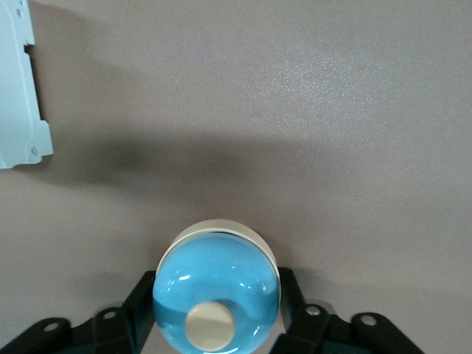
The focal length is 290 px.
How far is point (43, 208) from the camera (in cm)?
15.0
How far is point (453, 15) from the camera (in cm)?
12.3
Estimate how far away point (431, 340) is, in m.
0.154
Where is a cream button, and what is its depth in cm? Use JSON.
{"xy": [210, 327], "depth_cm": 11.5}
